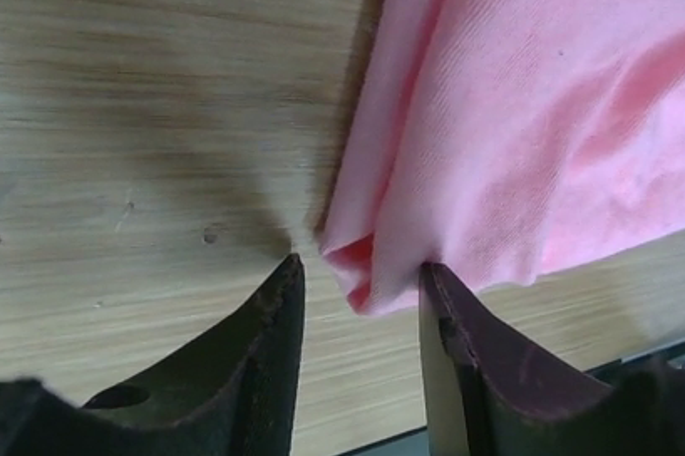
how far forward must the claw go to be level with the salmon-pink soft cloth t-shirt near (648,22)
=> 1.1 centimetres
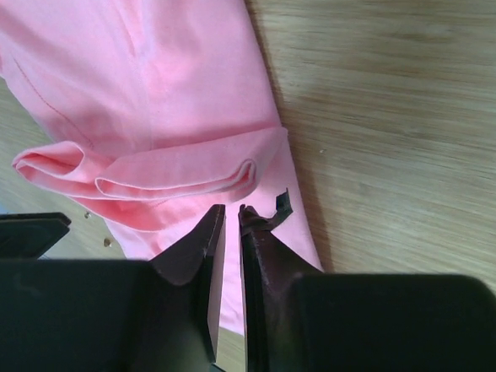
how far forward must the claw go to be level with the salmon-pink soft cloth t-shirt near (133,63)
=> 6.0 centimetres
